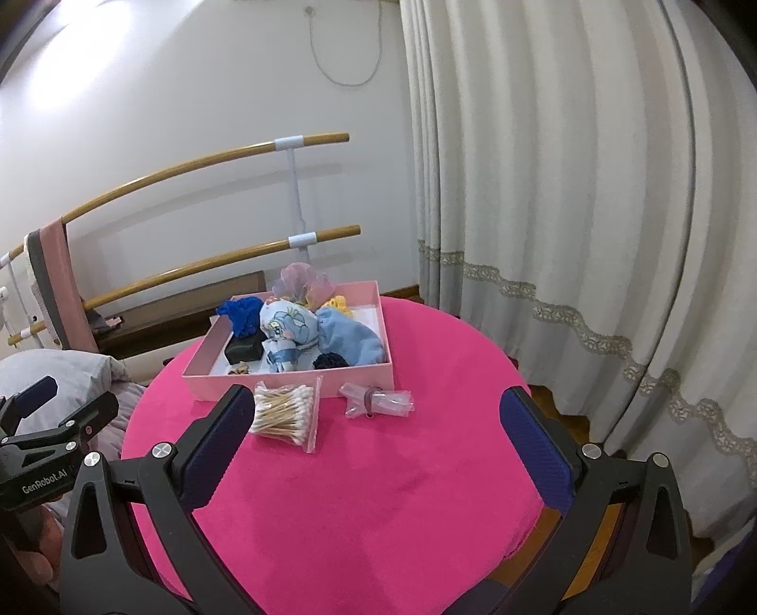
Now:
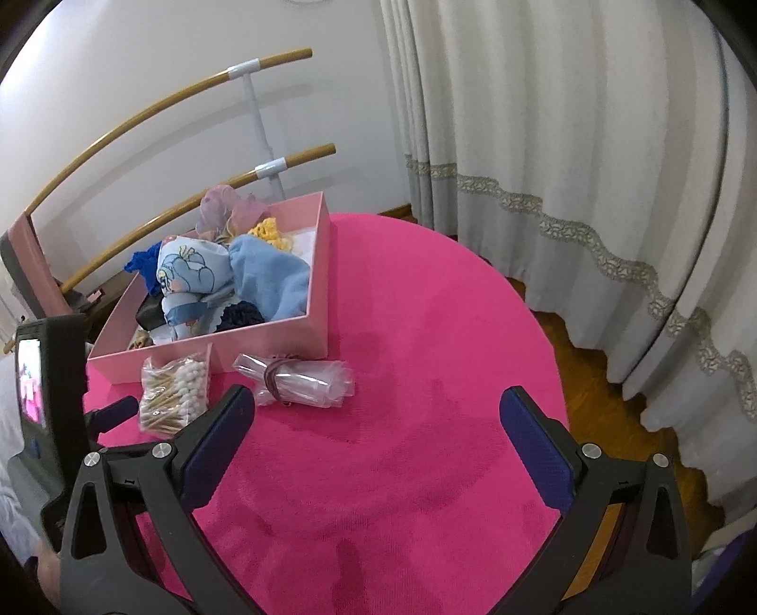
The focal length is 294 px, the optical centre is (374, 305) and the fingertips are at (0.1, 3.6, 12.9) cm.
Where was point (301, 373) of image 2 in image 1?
[389, 395]
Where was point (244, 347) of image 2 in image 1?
[345, 380]
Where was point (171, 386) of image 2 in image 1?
[287, 401]
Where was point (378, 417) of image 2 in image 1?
[429, 429]
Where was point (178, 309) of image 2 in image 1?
[285, 351]
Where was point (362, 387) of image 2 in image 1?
[418, 407]
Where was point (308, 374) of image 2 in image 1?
[393, 396]
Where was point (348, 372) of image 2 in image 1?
[413, 398]
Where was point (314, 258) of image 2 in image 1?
[382, 329]
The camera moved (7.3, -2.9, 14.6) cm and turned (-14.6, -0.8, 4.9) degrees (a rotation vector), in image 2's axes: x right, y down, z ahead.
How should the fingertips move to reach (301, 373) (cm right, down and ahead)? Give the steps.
In image 1: (389, 395)
Lens distortion: small
With the camera's turn undone = (389, 395) rotated by (14.6, 0.8, -4.9) degrees = (397, 316)
Disparity in x = 397 - 301 = 96 px
Pixels from centre = 397 - 374 = 23 px
Depth = (focal length · move right - pixels from centre · move ahead) / disparity = (294 · 7.3 - 23 · 14.6) / 96 = (2146.2 - 335.8) / 96 = 1810.4 / 96 = 18.9 cm
Right of the camera ≈ -4.9 cm
Down from the camera ≈ 4.5 cm
Offset = (right, down, depth) - fingertips = (-4.9, 4.5, 18.9) - (0.1, 3.6, 12.9) = (-5.0, 0.9, 6.0) cm
Between the fingers? no
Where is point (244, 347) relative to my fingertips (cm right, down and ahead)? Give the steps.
In image 1: (345, 380)
Lens distortion: too large to triangulate
Depth ≈ 21.1 cm
Right of the camera ≈ -10.2 cm
Down from the camera ≈ 3.3 cm
Offset = (right, down, depth) - fingertips = (-10.2, 3.3, 21.1) - (0.1, 3.6, 12.9) = (-10.3, -0.3, 8.2) cm
Between the fingers? no
